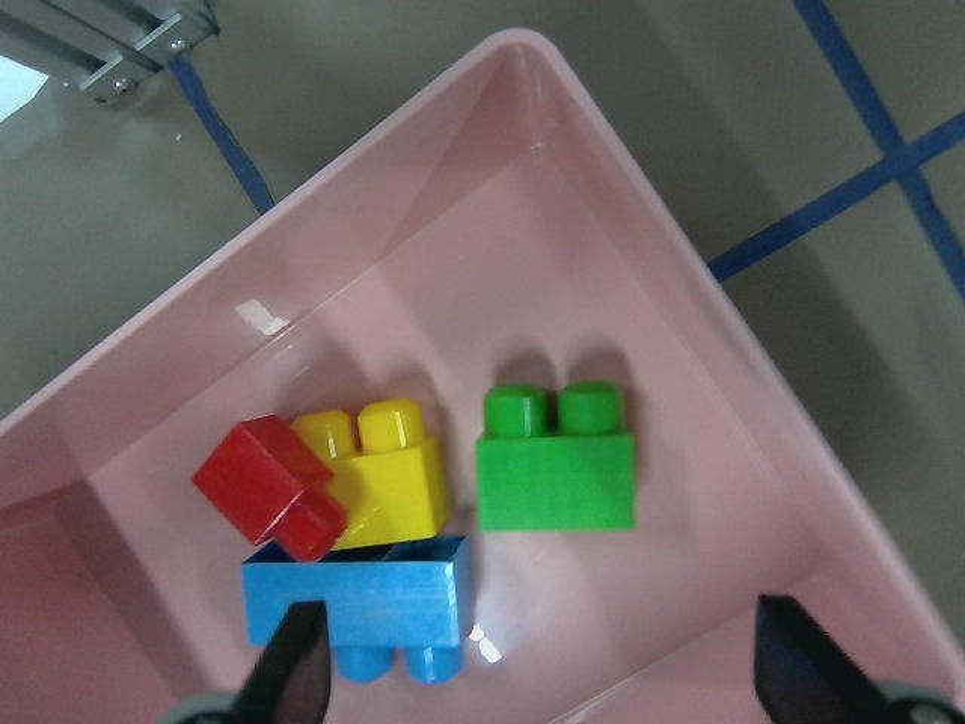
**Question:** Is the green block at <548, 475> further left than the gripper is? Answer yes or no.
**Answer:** no

